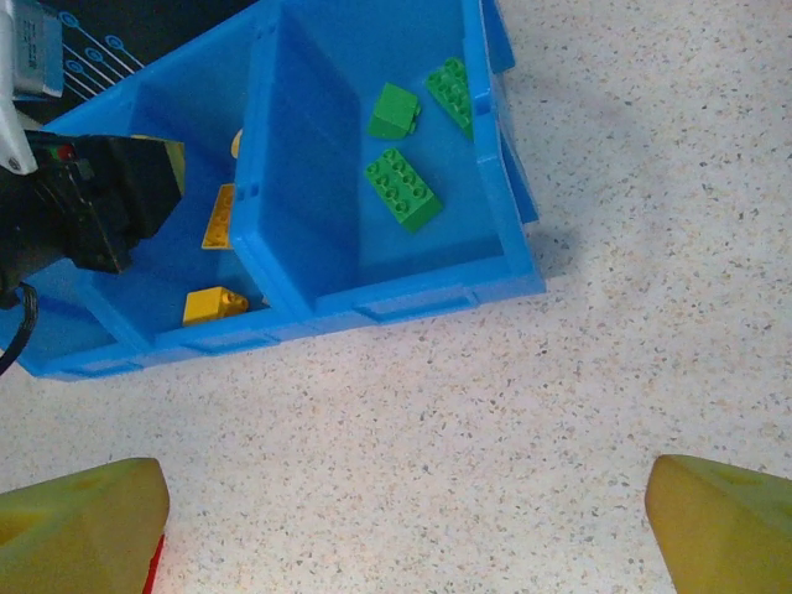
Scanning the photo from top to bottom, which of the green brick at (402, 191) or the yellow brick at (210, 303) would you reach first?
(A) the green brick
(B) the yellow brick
A

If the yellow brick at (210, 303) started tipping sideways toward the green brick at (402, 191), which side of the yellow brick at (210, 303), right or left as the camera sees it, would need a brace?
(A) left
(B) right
B

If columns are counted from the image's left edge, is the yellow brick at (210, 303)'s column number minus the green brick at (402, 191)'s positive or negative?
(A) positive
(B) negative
B

